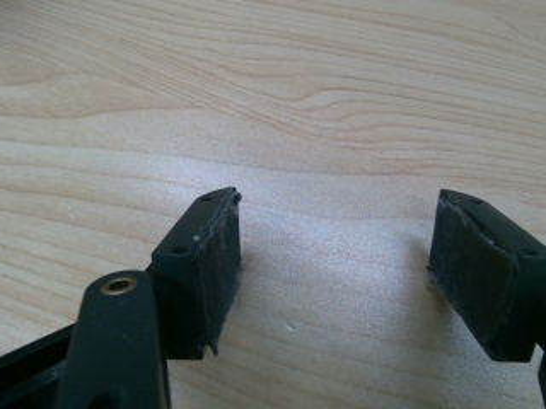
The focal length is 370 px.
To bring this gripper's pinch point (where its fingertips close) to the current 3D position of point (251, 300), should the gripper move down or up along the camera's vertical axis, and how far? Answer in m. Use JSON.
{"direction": "down", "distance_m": 0.020}

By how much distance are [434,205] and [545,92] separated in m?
0.072

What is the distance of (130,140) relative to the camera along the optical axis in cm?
13.4

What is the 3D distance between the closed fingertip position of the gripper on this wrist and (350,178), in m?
0.019

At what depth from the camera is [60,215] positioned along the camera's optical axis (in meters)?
0.121

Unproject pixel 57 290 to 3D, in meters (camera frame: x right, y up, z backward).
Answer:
(-0.060, -0.024, -0.109)

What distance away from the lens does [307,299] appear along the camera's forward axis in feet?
0.336

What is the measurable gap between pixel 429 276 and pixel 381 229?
0.064 feet

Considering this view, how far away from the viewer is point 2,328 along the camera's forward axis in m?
0.105

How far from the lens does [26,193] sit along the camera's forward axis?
4.96 inches

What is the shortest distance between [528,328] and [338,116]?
0.298 ft

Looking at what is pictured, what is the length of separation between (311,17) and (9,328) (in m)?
0.155

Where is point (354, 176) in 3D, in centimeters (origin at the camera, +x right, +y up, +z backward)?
(2.7, 0.9, -12.1)

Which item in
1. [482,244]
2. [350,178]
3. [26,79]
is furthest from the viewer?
[26,79]

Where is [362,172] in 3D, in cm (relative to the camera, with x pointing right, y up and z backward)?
(3.0, 1.0, -12.1)

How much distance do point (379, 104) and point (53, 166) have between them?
115 mm

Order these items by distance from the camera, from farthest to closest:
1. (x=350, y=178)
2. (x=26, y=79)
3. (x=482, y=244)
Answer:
1. (x=26, y=79)
2. (x=350, y=178)
3. (x=482, y=244)

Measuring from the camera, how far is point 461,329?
9.5 cm

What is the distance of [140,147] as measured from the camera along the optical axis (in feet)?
0.433

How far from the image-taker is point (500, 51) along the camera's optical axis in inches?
5.72

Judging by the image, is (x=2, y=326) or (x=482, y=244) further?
(x=2, y=326)

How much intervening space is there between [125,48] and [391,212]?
0.126 m

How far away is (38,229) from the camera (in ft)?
0.391

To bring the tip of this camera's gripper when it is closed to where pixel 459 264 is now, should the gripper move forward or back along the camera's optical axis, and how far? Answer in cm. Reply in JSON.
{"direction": "back", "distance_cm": 3.2}

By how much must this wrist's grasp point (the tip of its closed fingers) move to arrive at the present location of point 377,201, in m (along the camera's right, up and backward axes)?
(0.014, 0.007, -0.004)

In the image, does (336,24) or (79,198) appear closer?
(79,198)
